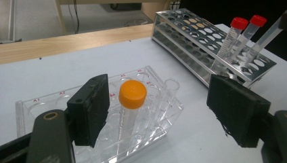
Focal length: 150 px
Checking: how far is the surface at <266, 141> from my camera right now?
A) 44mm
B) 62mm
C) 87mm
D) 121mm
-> B
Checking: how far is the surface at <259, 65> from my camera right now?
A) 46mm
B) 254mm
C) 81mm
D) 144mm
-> B
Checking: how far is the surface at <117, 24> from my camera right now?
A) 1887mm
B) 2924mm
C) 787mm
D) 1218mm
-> A
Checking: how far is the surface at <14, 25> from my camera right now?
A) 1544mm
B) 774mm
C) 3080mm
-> A
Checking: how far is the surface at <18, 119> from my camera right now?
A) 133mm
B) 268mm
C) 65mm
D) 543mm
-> A
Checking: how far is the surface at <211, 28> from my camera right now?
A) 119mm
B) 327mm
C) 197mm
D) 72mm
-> B
